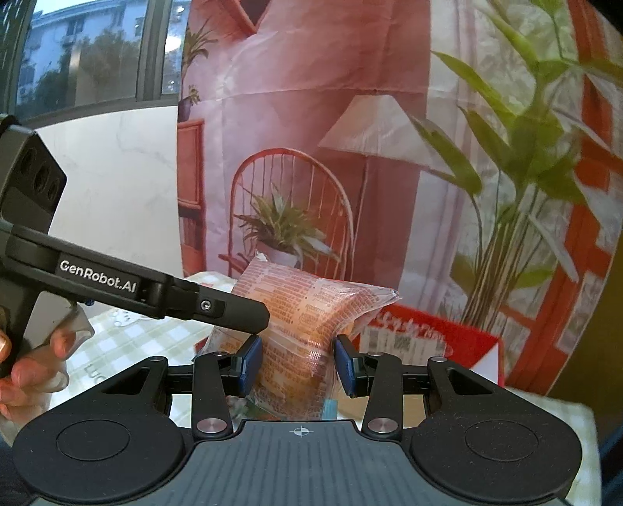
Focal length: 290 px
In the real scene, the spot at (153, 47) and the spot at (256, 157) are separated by 95 cm, point to point.
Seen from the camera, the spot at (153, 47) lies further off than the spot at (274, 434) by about 87 cm.
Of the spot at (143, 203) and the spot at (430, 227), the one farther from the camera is the spot at (143, 203).
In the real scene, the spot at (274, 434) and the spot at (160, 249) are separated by 128 cm, point to point.
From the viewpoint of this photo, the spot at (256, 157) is 71 cm away.
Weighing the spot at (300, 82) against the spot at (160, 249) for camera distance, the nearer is the spot at (300, 82).
